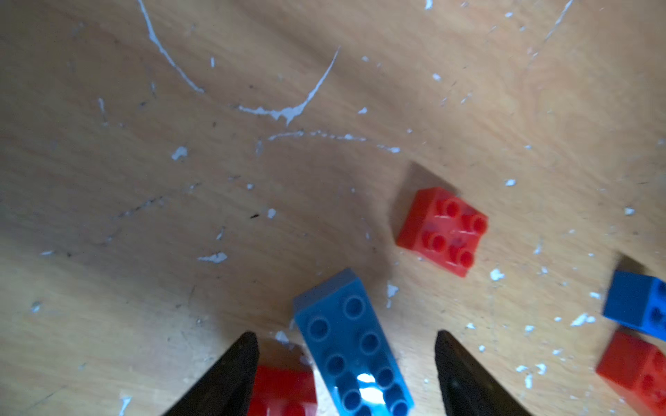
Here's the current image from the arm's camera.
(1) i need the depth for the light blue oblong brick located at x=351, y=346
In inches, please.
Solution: about 3.8 inches
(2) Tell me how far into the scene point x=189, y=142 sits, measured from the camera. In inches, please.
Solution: about 4.1 inches
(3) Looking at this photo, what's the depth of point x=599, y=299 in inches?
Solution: about 6.2 inches
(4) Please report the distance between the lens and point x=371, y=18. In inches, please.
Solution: about 4.8 inches
